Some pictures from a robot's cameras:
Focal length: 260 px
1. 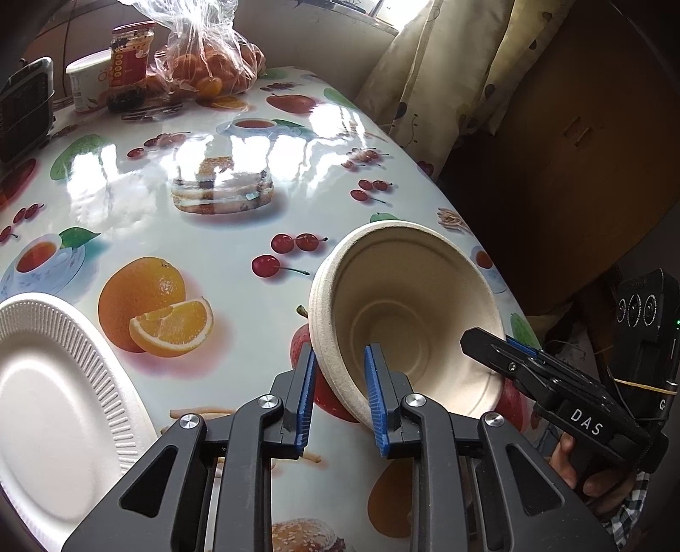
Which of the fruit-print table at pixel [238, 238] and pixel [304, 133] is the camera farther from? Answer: pixel [304, 133]
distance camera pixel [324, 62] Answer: 49.2 cm
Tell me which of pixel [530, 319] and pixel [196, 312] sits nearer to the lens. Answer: pixel [196, 312]
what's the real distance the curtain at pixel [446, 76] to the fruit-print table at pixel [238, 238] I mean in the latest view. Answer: 53.7 cm
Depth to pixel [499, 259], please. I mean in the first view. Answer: 82.9 cm
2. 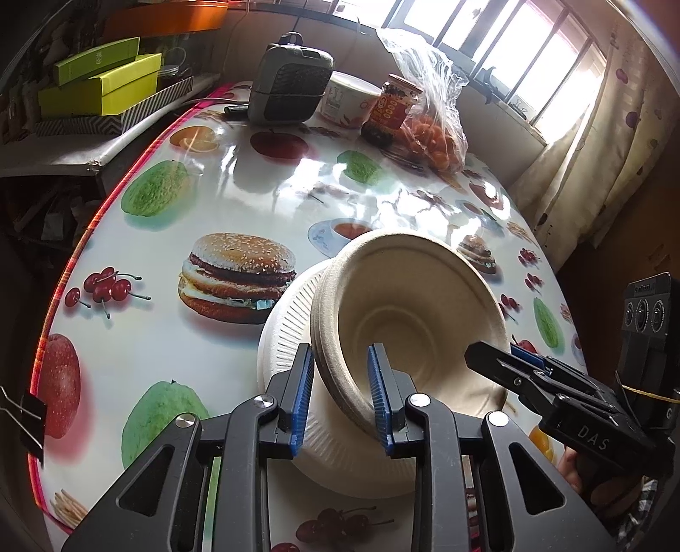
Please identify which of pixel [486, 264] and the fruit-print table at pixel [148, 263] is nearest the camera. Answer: the fruit-print table at pixel [148, 263]
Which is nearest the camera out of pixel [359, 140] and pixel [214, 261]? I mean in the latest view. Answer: pixel [214, 261]
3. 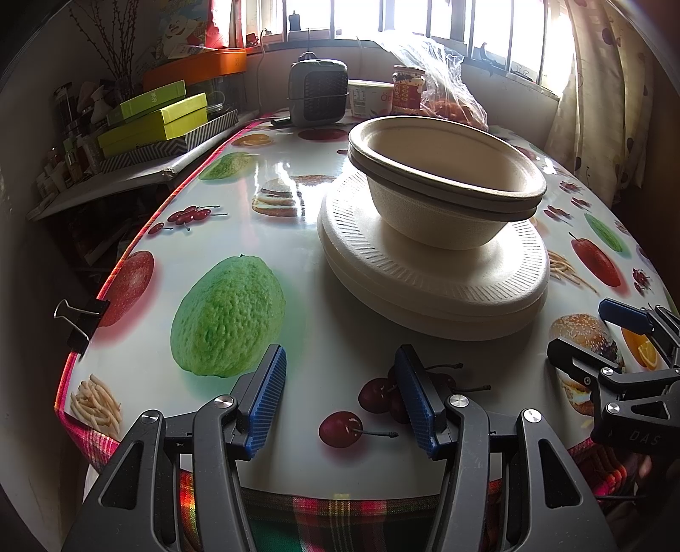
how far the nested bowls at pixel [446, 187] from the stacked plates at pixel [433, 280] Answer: 5.2 cm
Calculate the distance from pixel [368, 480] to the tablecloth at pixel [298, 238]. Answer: 16.2 cm
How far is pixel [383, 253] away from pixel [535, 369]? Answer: 11.6 cm
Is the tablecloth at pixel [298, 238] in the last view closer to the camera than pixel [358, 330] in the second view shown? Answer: nope
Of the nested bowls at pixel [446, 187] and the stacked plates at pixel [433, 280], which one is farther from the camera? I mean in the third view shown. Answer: the stacked plates
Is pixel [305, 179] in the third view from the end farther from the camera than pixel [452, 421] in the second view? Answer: yep
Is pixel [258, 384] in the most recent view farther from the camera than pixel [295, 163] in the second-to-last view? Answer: nope
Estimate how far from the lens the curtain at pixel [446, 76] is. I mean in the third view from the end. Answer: 37.8 cm
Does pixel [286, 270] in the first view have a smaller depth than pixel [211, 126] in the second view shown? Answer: yep
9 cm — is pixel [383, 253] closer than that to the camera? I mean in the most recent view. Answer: nope
